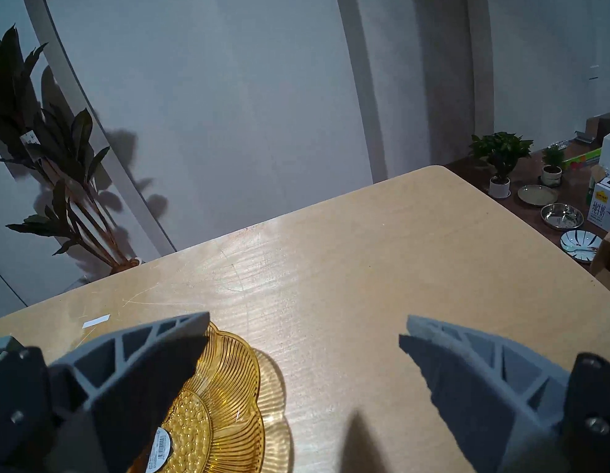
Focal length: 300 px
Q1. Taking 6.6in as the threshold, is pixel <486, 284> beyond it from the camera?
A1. Yes

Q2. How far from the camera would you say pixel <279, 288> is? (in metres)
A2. It's about 0.327m away.

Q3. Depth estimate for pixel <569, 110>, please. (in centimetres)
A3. The camera is 165.9cm from pixel <569, 110>.

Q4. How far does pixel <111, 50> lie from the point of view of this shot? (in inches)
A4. The depth is 50.2in.

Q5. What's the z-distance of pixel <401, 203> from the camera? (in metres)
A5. It's roughly 0.387m from the lens.

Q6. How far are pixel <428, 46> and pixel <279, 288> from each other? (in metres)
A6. Roughly 1.788m.

